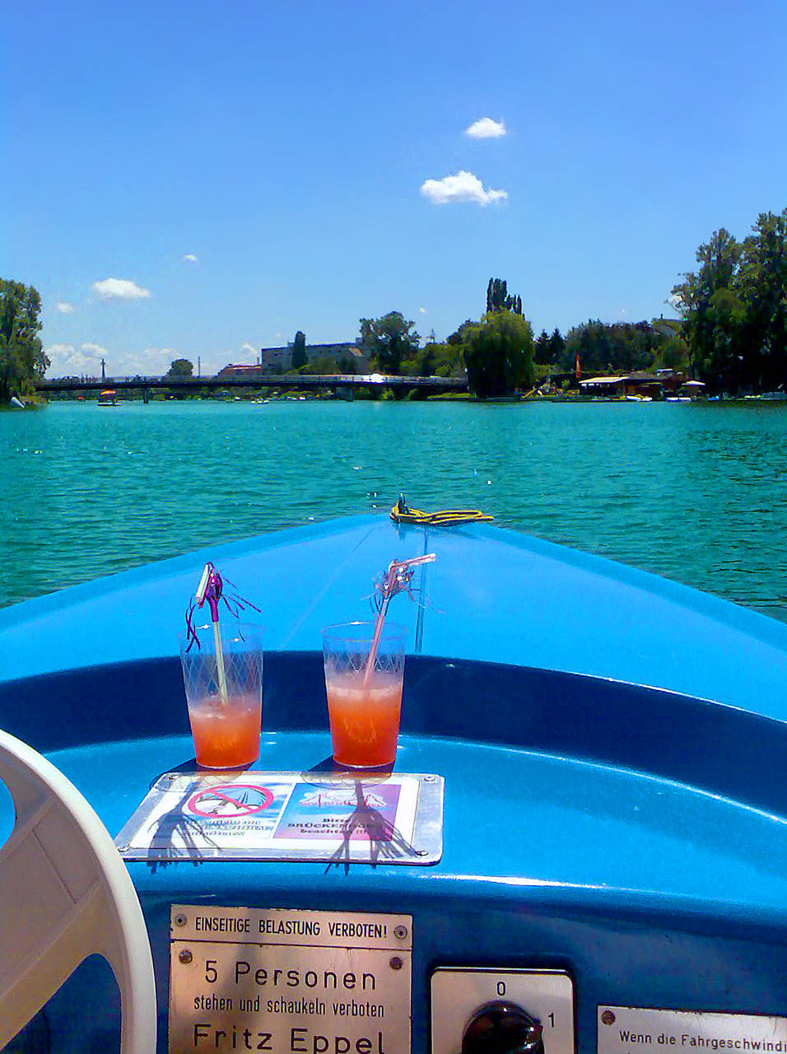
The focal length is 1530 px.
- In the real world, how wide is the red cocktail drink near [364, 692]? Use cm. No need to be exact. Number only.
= 7
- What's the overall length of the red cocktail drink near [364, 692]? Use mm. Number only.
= 135
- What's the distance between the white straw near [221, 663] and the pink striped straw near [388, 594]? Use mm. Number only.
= 167
